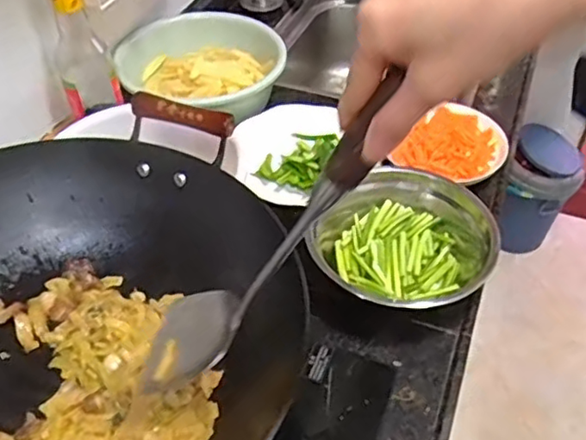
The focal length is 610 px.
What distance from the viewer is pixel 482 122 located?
906 mm

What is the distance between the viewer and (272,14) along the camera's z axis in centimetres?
123.4

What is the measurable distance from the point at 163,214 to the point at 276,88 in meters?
0.434

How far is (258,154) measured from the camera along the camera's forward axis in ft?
2.869

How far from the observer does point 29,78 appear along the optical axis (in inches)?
31.23

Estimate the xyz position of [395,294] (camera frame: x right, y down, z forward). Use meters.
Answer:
(0.116, 0.084, 0.690)

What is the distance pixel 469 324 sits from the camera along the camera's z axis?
0.678m

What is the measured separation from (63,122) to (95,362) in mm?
414

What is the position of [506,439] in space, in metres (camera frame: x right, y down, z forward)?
(0.475, 0.489, 1.368)

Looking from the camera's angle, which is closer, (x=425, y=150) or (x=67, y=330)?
(x=67, y=330)

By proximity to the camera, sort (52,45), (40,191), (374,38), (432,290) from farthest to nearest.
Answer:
(52,45), (432,290), (40,191), (374,38)

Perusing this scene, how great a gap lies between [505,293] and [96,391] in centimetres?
143.2

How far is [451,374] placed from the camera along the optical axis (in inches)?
25.00

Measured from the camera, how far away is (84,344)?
22.72 inches

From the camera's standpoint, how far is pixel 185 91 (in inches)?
36.16

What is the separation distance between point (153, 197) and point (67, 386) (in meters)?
0.202

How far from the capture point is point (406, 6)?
27.3 cm

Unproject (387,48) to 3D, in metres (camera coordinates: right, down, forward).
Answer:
(0.044, -0.079, 0.285)

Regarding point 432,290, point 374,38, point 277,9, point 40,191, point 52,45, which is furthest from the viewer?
point 277,9

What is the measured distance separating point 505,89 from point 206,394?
2.634 ft

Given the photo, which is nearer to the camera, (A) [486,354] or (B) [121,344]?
(B) [121,344]

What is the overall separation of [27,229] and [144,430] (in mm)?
256

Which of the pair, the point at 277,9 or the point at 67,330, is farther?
the point at 277,9
